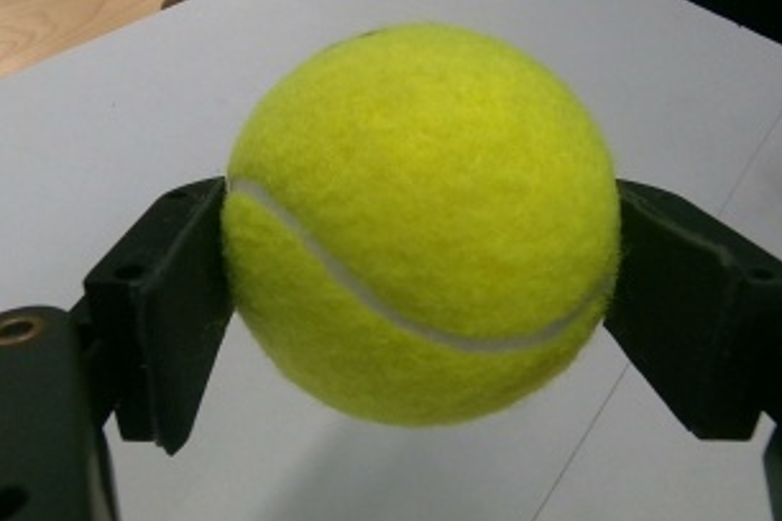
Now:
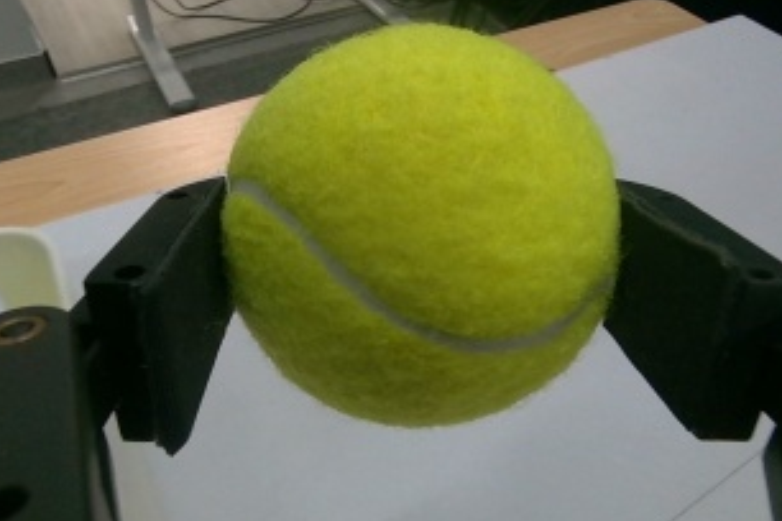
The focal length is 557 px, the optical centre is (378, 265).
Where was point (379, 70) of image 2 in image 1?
moved
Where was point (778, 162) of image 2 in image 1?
hidden
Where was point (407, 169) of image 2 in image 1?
moved
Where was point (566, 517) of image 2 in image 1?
out of view
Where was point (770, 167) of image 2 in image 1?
hidden
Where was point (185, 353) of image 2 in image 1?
on the gripper
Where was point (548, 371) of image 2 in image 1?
on the gripper
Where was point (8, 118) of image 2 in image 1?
out of view
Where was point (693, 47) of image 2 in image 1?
out of view
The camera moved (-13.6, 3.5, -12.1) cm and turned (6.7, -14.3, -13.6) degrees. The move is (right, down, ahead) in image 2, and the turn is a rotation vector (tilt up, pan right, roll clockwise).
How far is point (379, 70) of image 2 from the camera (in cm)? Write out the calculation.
In image 1: it moved, so can't triangulate
Depth by eye ≈ 8.4 cm
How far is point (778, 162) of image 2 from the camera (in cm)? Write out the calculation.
In image 1: hidden, so can't triangulate
Depth by eye ≈ 41.4 cm
